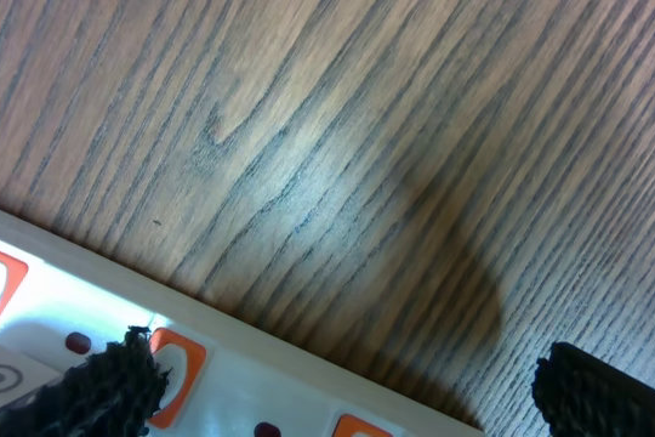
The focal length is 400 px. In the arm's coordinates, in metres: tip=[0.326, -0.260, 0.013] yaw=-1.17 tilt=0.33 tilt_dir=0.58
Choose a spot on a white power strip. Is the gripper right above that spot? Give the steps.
White power strip: at (251, 382)
Where the gripper would land: (361, 323)
Gap right in the image ≈ -0.028 m
Gap up in the image ≈ -0.009 m
Image right, in the arm's axes = (cos(yaw), sin(yaw)) = (cos(-1.17), sin(-1.17)) = (0.390, -0.921)
Image up, in the arm's axes = (-sin(yaw), cos(yaw)) = (0.921, 0.390)
Move = gap right · image right + gap up · image up = -0.028 · (0.390, -0.921) + (-0.009) · (0.921, 0.390) = (-0.019, 0.022) m
Target = tip + move = (0.326, -0.260) + (-0.019, 0.022) = (0.307, -0.238) m
Length of the move = √((-0.019)² + 0.022²) = 0.029 m
Lined up (within 0.02 m)? 0.029 ≥ 0.02, so no
